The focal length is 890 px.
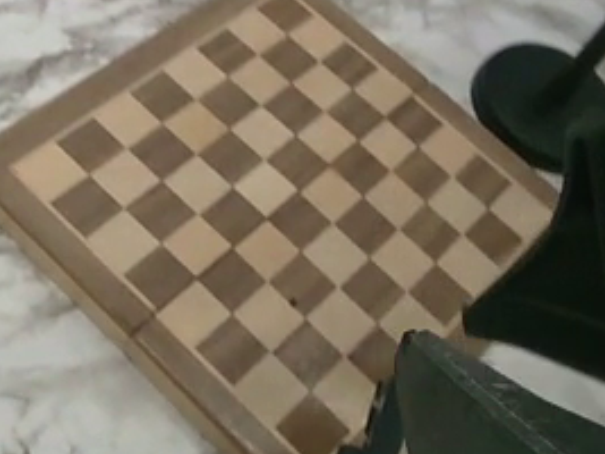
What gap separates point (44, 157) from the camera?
1.658 ft

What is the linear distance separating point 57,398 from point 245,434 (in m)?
0.10

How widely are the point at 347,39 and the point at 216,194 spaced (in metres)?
0.17

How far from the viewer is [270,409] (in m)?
0.47

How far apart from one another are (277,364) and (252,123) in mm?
161

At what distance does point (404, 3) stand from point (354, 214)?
0.23 m

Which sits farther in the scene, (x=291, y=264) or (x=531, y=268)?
(x=291, y=264)

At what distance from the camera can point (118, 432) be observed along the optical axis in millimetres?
464

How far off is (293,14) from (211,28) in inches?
2.49

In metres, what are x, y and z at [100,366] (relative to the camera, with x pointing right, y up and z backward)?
(-0.111, -0.077, -0.479)

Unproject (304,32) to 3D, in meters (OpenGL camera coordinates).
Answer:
(0.000, 0.134, -0.620)

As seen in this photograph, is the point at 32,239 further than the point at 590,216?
Yes

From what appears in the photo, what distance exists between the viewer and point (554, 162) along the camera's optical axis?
0.65m

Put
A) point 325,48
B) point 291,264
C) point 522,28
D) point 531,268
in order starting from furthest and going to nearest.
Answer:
point 522,28, point 325,48, point 291,264, point 531,268

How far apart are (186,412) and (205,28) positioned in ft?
0.86

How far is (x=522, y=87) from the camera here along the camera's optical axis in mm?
671

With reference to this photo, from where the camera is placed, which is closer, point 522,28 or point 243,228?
point 243,228

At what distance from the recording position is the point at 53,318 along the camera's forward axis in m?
0.48

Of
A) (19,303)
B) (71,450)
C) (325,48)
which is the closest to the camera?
(71,450)

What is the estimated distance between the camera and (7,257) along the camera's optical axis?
1.618 ft

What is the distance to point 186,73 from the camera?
56.9cm

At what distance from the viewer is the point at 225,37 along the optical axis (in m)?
0.60

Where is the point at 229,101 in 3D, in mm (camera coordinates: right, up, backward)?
(-47, 80, -569)
